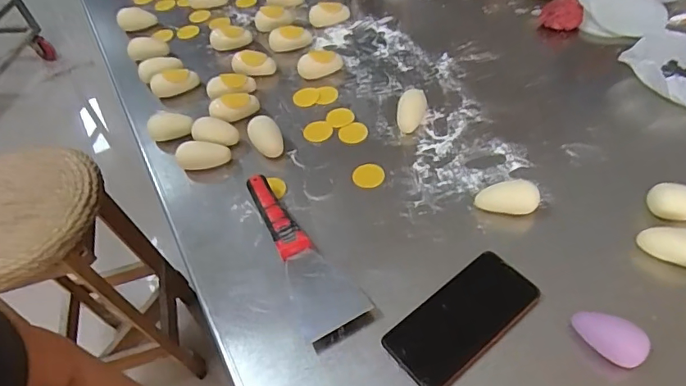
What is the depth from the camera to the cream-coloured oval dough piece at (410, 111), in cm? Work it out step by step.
Opposite edges: (414, 88), (406, 134)
Actual span parallel to the image plane: about 6.7 cm
Apparent span = sqrt((414 - 406)^2 + (134 - 88)^2) = 47 px
Focal length: about 490 px
Depth = focal length * actual span / apparent span = 490 * 6.7 / 47 = 69.9 cm
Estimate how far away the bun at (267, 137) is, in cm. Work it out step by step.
Opposite edges: (266, 115), (266, 157)
Actual span parallel to the image plane: about 5.8 cm
Apparent span = 157 - 115 = 42 px
Depth = focal length * actual span / apparent span = 490 * 5.8 / 42 = 67.7 cm
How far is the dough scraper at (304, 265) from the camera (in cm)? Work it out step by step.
Opposite edges: (254, 175), (342, 329)
Actual span parallel to the image plane: about 19.9 cm
Apparent span = sqrt((342 - 254)^2 + (329 - 175)^2) = 177 px
Depth = focal length * actual span / apparent span = 490 * 19.9 / 177 = 55.1 cm
